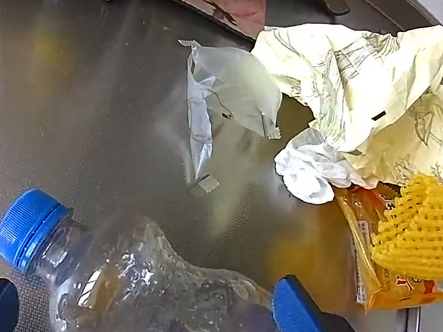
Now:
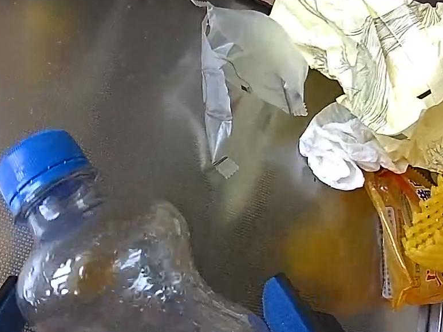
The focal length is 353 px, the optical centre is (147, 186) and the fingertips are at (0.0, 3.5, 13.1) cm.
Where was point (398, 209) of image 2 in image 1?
[371, 222]
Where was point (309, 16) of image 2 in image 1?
[284, 50]
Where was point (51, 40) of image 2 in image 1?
[56, 72]
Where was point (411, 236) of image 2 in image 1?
[377, 243]
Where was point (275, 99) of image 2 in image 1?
[253, 125]
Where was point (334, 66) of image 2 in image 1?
[306, 94]
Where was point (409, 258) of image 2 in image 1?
[377, 264]
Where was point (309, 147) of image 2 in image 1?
[283, 166]
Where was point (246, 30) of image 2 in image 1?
[228, 66]
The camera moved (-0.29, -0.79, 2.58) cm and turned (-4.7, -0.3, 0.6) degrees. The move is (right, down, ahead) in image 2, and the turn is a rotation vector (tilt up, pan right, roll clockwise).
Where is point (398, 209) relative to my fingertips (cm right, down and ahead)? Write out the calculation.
Same point in image 1: (371, 222)
Lens distortion: too large to triangulate
Estimated depth ≈ 16.4 cm
Right of the camera ≈ 14.3 cm
Down from the camera ≈ 1.3 cm
From the fingertips = (right, down, depth) − fingertips = (14.3, 1.3, 16.4) − (0.0, 3.5, 13.1) = (14.3, -2.2, 3.3) cm
If I closed now, would that point be between the fingertips? no
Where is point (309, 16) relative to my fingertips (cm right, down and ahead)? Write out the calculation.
Same point in image 1: (284, 50)
Lens distortion: too large to triangulate
Estimated depth ≈ 16.0 cm
Right of the camera ≈ 8.7 cm
Down from the camera ≈ -9.2 cm
From the fingertips = (right, down, depth) − fingertips = (8.7, -9.2, 16.0) − (0.0, 3.5, 13.1) = (8.7, -12.7, 2.9) cm
If I closed now, would that point be between the fingertips? no
